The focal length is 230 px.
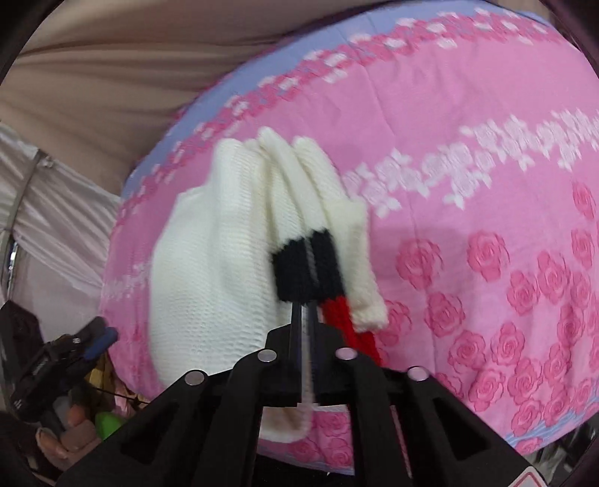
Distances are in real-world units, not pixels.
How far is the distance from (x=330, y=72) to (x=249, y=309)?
1.140 ft

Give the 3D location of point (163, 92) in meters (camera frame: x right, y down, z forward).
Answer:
(-0.433, -0.491, 0.497)

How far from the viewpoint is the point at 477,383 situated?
0.339 feet

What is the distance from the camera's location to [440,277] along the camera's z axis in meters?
0.141

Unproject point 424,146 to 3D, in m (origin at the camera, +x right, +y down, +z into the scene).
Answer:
(0.115, -0.099, 0.183)

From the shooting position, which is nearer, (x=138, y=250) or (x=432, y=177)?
(x=432, y=177)

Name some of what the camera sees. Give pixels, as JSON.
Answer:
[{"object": "white knit garment", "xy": [210, 281]}]

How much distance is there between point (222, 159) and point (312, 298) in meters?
0.125

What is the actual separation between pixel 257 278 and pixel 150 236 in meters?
0.378

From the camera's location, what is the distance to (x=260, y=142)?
0.605 feet

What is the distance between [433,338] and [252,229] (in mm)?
139

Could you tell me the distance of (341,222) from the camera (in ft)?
0.517

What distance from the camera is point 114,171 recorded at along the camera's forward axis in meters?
0.615

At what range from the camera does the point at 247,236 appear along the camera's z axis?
0.453ft

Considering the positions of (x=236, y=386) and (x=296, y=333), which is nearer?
(x=236, y=386)

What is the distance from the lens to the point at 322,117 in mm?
254

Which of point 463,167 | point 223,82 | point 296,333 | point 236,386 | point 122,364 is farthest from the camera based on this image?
point 223,82

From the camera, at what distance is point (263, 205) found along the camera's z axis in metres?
0.153
